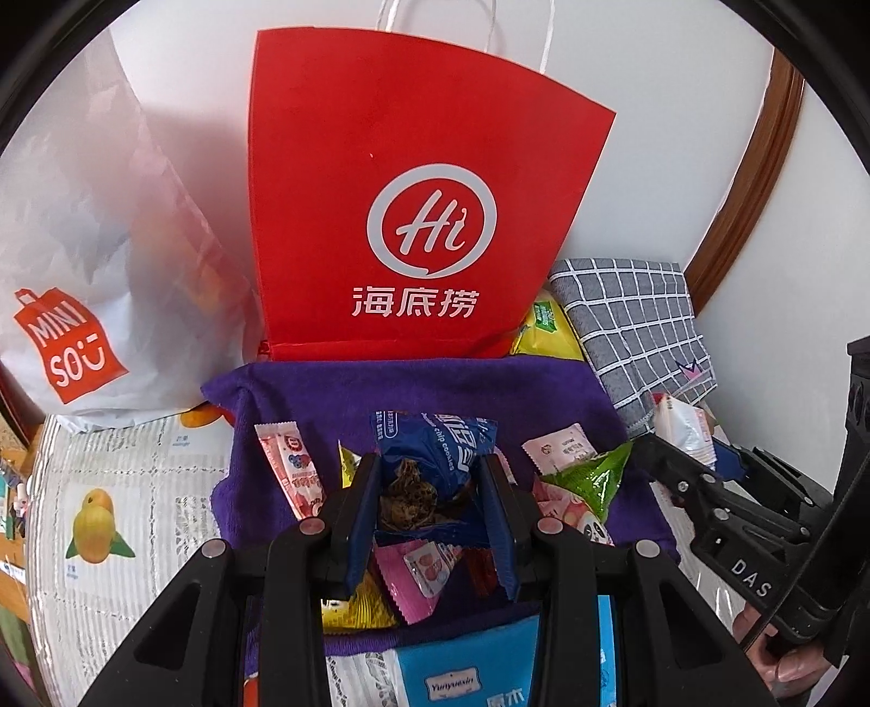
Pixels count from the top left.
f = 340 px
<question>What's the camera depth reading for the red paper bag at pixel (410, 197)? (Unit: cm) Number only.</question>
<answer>17.4</answer>
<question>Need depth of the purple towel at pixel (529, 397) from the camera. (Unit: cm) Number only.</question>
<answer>31.6</answer>
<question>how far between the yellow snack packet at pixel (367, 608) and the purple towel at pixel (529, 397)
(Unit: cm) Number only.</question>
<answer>23.9</answer>
